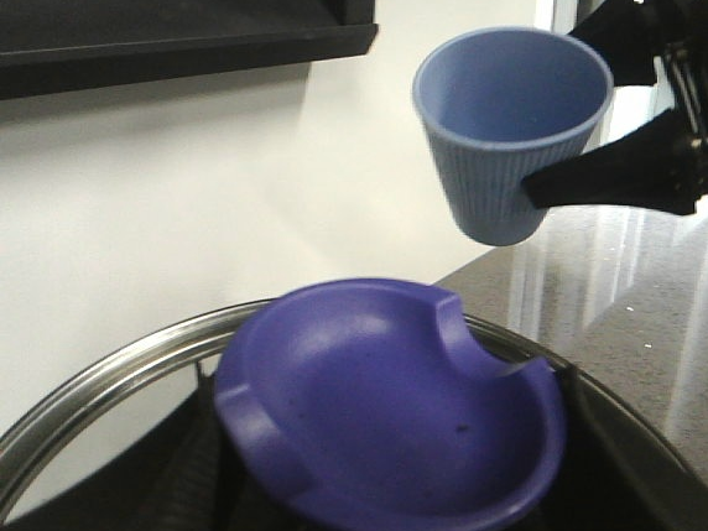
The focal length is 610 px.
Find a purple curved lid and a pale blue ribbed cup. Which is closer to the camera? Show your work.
Purple curved lid: pixel (366, 410), depth ≈ 10.0 cm
Pale blue ribbed cup: pixel (510, 99), depth ≈ 31.7 cm
Comparison: 10.0 < 31.7
Answer: purple curved lid
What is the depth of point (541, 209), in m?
0.32
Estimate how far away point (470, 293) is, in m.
0.73
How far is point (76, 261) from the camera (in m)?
0.41
